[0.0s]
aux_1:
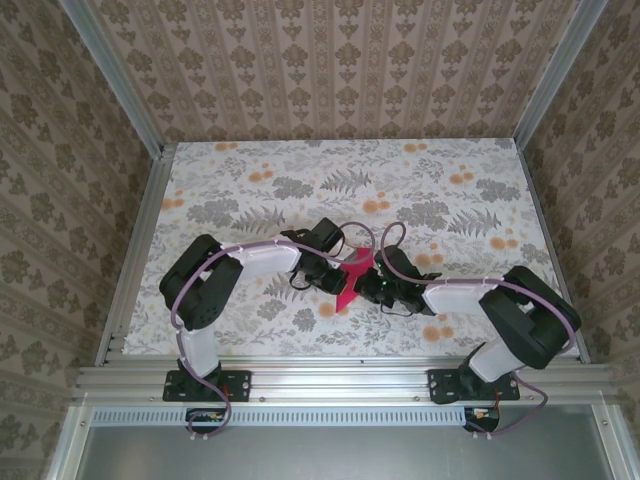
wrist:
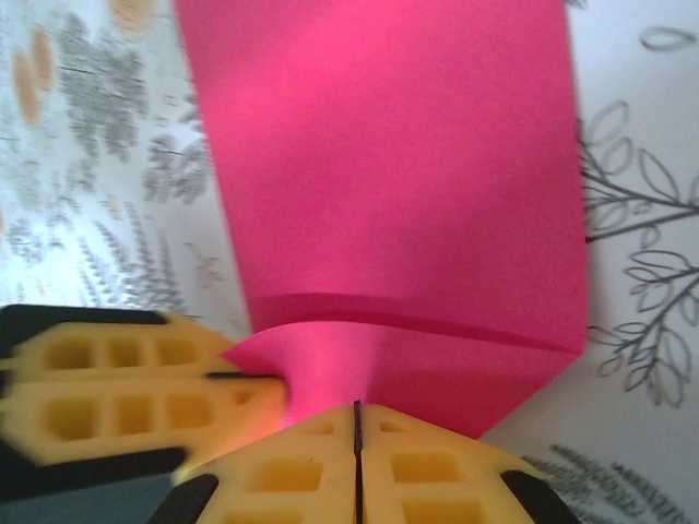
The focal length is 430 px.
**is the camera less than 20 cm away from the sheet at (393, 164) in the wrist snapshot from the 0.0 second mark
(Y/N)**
Y

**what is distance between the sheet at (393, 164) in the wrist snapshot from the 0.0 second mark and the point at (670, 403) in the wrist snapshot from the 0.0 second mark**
Somewhere around 6.0 cm.

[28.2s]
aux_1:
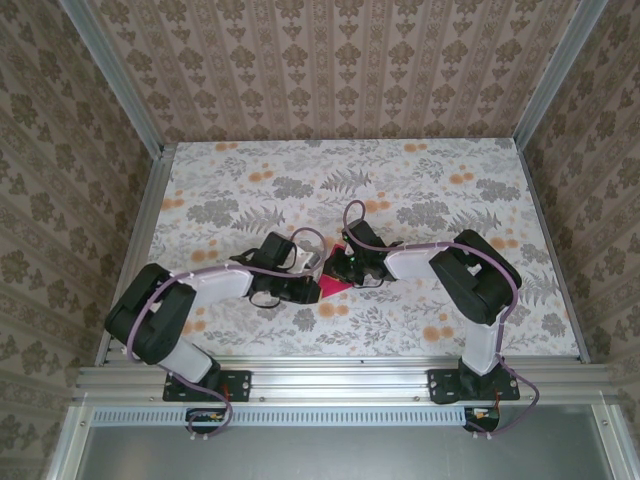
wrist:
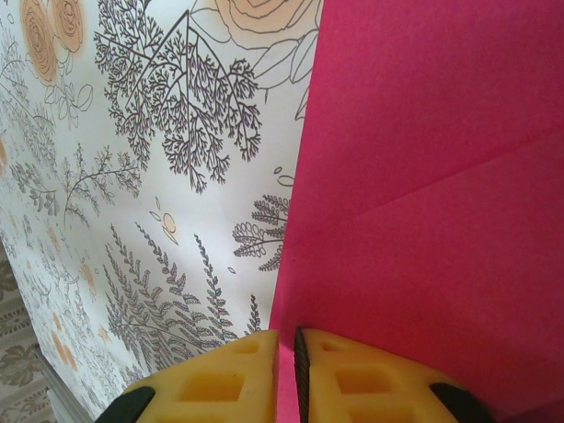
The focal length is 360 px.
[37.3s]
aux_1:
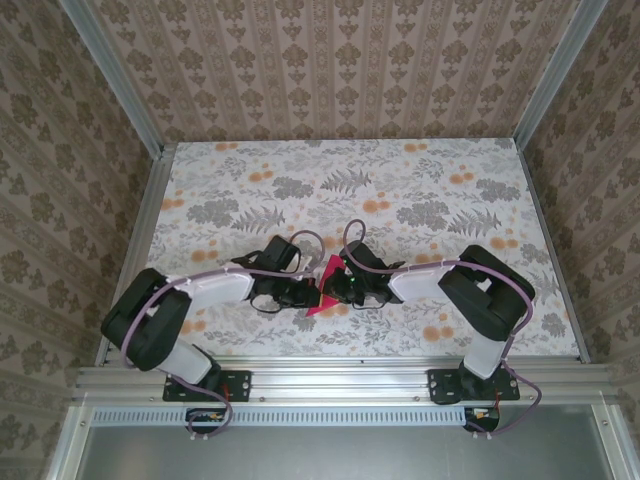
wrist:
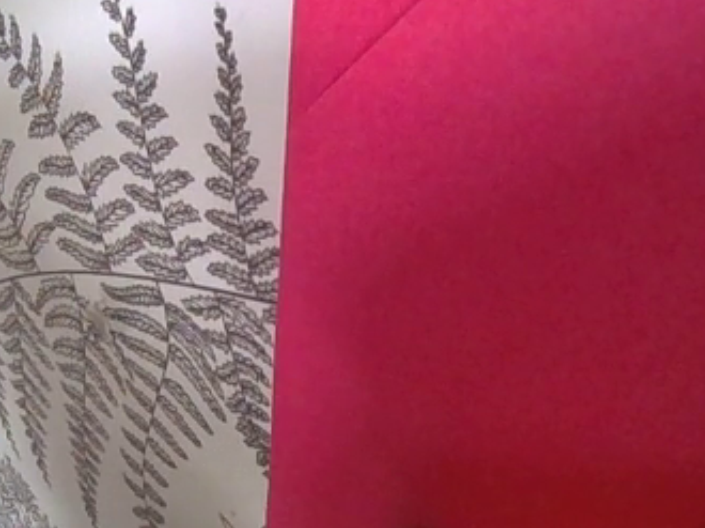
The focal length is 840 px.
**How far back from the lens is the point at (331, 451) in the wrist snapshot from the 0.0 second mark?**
Looks like 6.9 cm.

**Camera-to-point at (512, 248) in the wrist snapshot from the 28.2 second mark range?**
Estimated at 5.4 cm.

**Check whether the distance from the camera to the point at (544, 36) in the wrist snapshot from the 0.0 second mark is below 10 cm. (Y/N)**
Y

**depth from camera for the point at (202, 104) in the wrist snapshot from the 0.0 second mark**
12.5 cm from the camera.

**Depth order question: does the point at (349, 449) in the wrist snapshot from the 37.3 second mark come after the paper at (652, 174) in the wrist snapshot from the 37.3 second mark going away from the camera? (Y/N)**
Y

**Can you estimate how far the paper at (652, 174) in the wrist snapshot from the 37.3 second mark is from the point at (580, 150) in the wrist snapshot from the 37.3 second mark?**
About 0.6 cm, straight-line.

